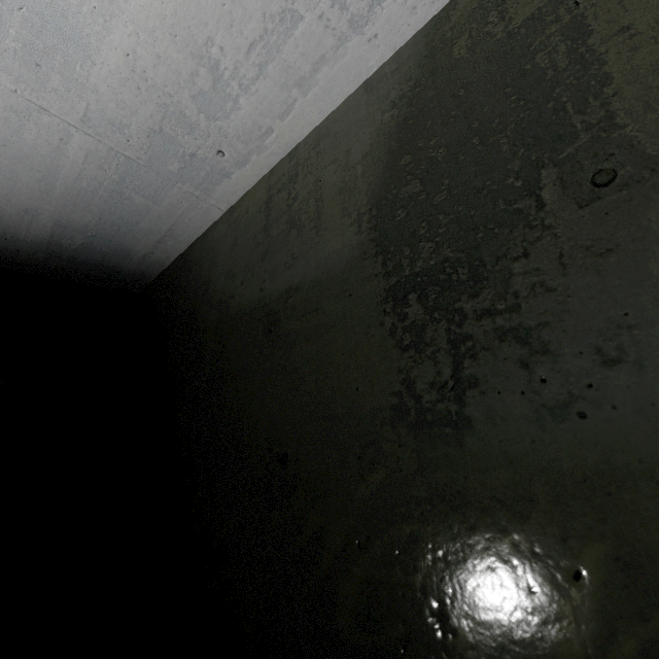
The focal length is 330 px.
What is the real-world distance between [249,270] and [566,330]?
1281 millimetres

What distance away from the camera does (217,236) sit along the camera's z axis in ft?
6.39

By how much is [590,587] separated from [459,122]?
1.08 m

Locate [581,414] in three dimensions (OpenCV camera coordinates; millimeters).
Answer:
(442, 149, 578)

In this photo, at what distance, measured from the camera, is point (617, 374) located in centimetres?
56

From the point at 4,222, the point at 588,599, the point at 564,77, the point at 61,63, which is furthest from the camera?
the point at 4,222

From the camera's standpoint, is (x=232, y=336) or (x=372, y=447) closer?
(x=372, y=447)

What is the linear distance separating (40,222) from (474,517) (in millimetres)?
2705

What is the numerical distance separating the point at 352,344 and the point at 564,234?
0.57 metres

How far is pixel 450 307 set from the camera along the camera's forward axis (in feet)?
2.64

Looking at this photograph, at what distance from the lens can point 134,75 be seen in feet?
4.28

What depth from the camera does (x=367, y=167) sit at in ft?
3.83

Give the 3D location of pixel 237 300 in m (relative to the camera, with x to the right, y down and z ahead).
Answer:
(-0.44, -0.14, 1.57)

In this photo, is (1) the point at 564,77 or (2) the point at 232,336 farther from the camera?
(2) the point at 232,336

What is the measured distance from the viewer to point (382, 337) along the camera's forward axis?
92 cm

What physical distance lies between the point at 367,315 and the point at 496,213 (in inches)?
16.5

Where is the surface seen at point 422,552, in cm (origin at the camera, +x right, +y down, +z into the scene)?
(20, 47, 70)

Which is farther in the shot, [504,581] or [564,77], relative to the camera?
[564,77]

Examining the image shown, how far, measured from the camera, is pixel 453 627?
24.5 inches

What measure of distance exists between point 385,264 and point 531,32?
69cm

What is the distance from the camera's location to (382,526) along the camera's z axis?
772mm

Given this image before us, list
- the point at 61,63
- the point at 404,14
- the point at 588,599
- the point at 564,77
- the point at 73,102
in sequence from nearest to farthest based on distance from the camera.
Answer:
the point at 588,599
the point at 564,77
the point at 404,14
the point at 61,63
the point at 73,102

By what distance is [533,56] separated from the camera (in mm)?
833
